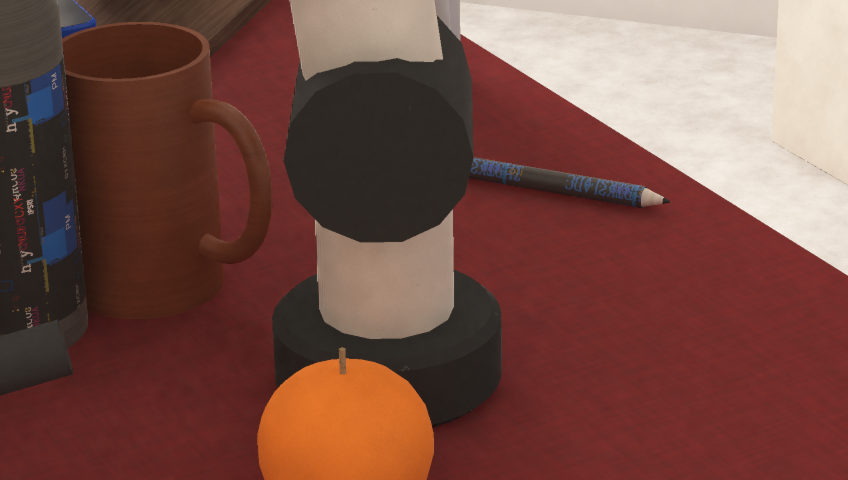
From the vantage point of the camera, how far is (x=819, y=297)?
1.046 metres

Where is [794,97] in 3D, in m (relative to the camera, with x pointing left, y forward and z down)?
(-0.534, 3.348, -0.205)

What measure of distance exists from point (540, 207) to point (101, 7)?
360 millimetres

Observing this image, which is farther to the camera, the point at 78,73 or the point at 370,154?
the point at 78,73

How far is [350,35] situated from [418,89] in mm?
34

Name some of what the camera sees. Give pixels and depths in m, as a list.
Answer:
- pen [564,183]: 1.141 m

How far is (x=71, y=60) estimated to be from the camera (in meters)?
1.039

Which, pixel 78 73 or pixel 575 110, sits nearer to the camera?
pixel 78 73

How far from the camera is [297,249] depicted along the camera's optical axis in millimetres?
1099

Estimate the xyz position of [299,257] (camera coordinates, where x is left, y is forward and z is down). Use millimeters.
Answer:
(58, 1091, 8)

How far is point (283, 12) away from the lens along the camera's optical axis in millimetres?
1383

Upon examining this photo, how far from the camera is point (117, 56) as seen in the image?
105.4cm

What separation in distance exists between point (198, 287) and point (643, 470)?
23.8cm

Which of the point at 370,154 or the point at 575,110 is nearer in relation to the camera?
the point at 370,154

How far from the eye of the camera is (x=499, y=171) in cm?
115.4

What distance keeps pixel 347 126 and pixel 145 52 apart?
0.195 meters

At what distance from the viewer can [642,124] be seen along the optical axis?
3.497m

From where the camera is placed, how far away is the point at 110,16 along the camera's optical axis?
1.354m
